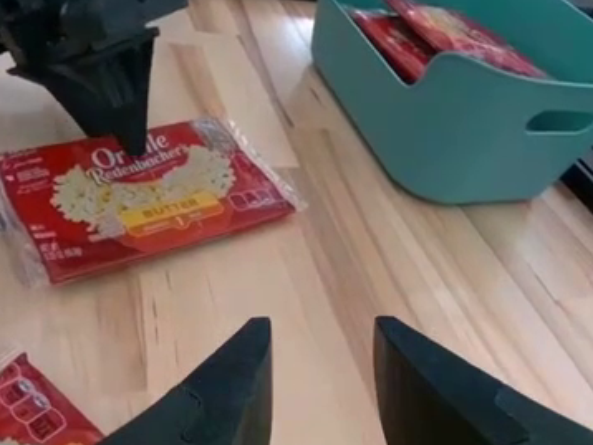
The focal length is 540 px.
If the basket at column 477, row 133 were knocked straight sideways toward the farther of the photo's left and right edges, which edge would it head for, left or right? left
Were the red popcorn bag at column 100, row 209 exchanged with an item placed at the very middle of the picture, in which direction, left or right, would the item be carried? left
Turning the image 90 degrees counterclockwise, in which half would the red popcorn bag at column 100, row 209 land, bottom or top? bottom
